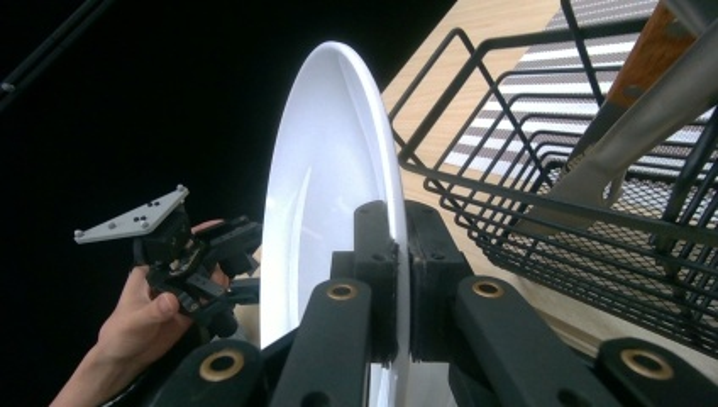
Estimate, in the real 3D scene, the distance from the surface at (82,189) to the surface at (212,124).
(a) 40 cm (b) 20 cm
(a)
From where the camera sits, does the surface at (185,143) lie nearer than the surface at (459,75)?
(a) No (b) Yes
(a)
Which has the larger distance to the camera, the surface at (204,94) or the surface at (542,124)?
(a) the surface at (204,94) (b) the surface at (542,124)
(a)
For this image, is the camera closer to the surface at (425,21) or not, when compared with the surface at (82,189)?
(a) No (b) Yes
(a)
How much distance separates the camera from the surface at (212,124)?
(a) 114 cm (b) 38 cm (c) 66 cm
(a)
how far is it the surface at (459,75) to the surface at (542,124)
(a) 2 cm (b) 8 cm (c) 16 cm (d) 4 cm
(c)
